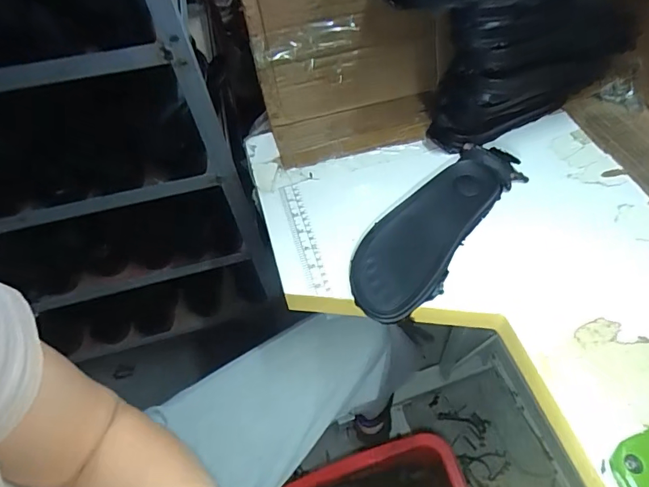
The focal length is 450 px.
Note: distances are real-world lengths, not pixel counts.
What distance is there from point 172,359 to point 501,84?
107.1cm

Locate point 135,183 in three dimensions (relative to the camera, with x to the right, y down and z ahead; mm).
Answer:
(-323, -104, 794)

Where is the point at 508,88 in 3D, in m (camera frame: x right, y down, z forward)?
(0.222, -0.187, 0.514)

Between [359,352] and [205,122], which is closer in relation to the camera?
[359,352]

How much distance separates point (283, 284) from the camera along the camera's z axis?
49.0 cm

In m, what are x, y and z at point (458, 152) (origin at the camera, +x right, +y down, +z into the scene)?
(0.178, -0.121, 0.574)

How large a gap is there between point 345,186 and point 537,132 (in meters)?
0.281

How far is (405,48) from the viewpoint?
609 millimetres

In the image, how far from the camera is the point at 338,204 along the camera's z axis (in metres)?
0.584

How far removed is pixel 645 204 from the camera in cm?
50.5

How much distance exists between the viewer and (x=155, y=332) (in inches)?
47.62

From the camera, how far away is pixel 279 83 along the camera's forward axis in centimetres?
63.5

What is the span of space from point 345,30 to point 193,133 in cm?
30.1

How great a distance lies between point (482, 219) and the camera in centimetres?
51.0

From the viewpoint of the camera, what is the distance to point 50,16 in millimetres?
581

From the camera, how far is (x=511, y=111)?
0.565 metres

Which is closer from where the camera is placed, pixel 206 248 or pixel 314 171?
pixel 314 171

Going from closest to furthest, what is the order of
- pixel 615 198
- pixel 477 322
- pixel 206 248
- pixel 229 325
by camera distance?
pixel 477 322 → pixel 615 198 → pixel 206 248 → pixel 229 325

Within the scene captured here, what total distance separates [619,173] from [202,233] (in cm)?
71.4

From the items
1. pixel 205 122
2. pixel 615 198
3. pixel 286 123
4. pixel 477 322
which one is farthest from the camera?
pixel 205 122

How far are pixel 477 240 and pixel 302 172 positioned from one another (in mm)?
239

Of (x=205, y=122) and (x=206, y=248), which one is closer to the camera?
(x=205, y=122)

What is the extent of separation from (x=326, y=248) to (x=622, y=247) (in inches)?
13.69
